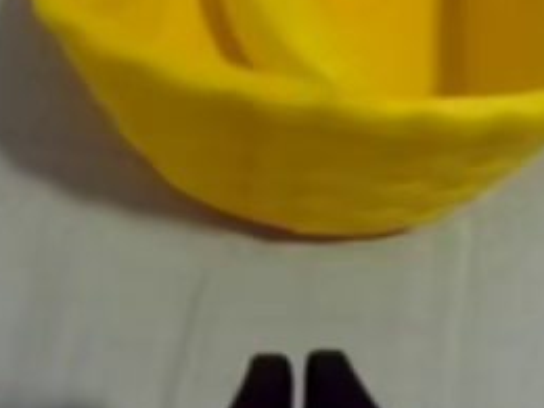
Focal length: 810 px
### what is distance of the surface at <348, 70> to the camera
Somewhere near 0.335 m.

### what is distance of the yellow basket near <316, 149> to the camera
Somewhere near 0.231 m.

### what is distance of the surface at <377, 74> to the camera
Somewhere near 0.341 m.

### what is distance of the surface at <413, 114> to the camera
Somewhere near 0.210 m.

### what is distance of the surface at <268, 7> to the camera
Somewhere near 0.343 m.

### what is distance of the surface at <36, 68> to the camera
Somewhere near 0.347 m.

